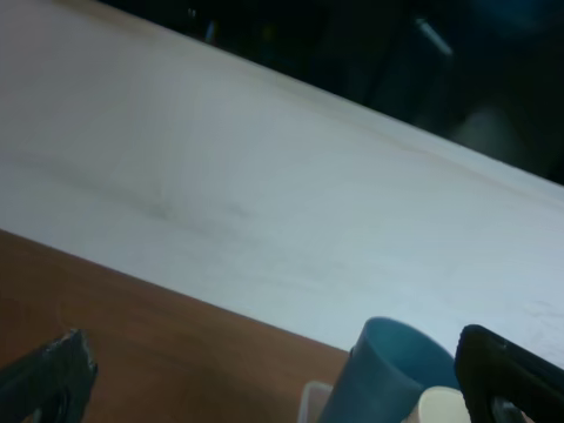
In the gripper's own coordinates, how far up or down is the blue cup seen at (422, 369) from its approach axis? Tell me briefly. Should be 0.199 m down.
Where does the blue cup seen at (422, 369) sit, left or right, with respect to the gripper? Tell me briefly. Right, I think.
